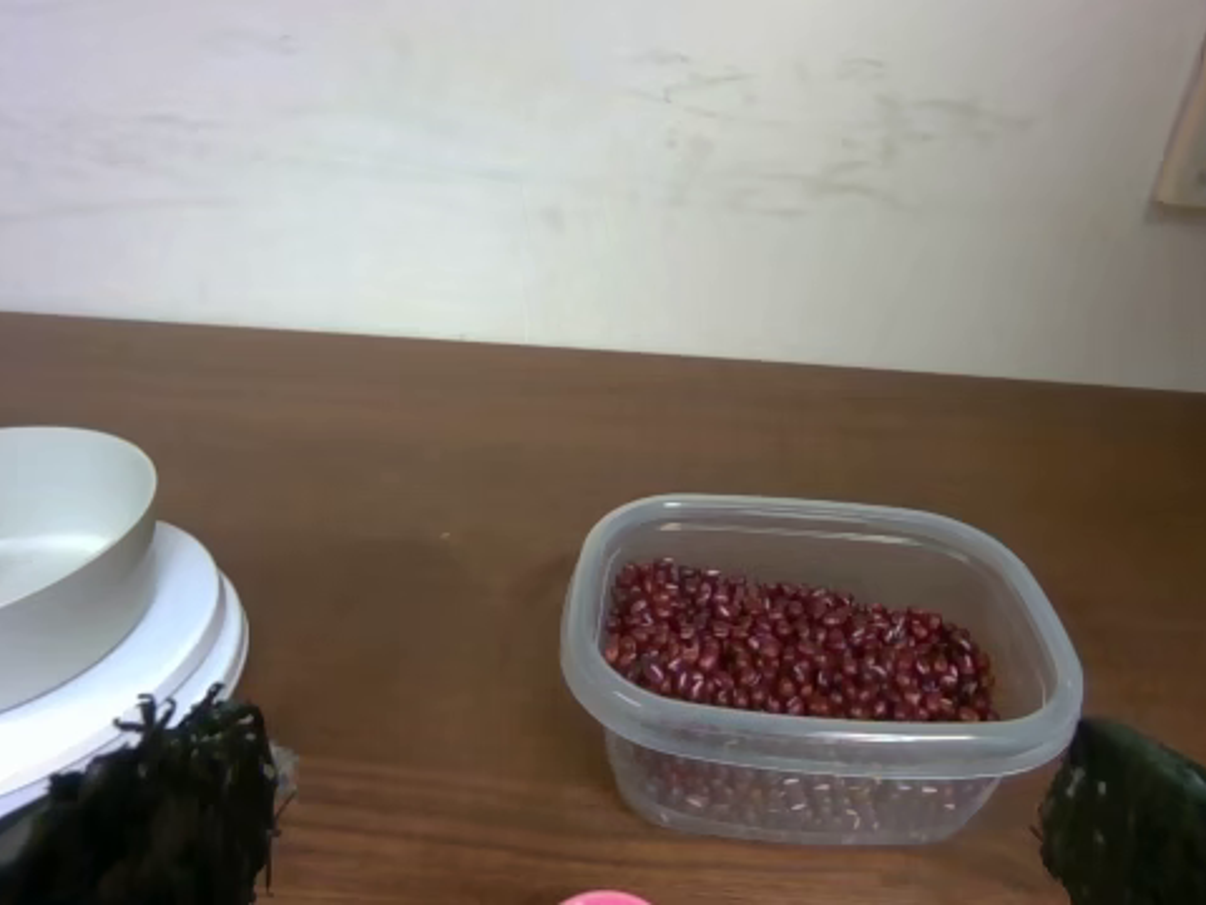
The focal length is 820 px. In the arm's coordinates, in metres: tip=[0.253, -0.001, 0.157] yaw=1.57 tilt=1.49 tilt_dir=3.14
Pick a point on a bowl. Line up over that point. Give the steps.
Bowl: at (18, 504)
Going straight down, the gripper lands: below the image
Error right in the image ≈ -0.249 m
Error up in the image ≈ 0.192 m
Image right, in the arm's axes = (cos(yaw), sin(yaw)) = (cos(1.57), sin(1.57)) = (0.001, 1.000)
Image up, in the arm's axes = (-sin(yaw), cos(yaw)) = (-1.000, 0.001)
Move = error right × image right + error up × image up = -0.249 × (0.001, 1.000) + 0.192 × (-1.000, 0.001) = (-0.192, -0.249) m
Target = tip + move = (0.253, -0.001) + (-0.192, -0.249) = (0.061, -0.250) m
Length of the move = √((-0.192)² + (-0.249)²) = 0.314 m
Lined up already (within 0.02 m)? 0.314 ≥ 0.02, so no
